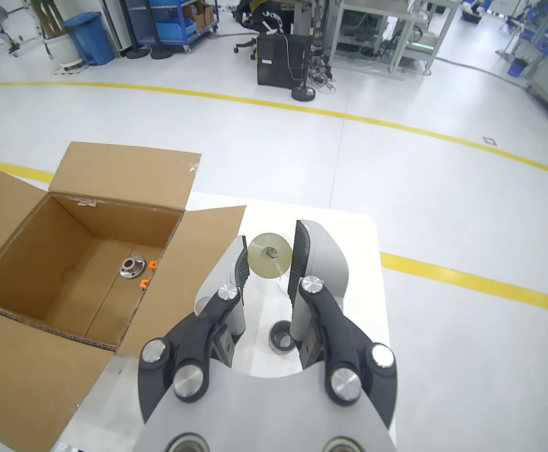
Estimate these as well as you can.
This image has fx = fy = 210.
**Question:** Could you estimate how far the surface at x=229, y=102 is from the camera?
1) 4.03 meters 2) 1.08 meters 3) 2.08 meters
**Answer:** 3) 2.08 meters

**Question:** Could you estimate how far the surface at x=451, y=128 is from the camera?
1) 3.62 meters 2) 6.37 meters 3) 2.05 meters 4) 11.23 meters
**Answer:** 3) 2.05 meters

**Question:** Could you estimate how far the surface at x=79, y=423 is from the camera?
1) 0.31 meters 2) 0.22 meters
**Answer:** 1) 0.31 meters

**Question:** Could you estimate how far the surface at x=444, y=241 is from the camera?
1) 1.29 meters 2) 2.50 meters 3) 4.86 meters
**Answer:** 1) 1.29 meters

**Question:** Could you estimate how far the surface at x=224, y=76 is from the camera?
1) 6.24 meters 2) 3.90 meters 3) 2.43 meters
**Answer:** 3) 2.43 meters

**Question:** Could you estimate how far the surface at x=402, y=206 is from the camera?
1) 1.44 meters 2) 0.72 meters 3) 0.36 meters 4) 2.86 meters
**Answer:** 1) 1.44 meters

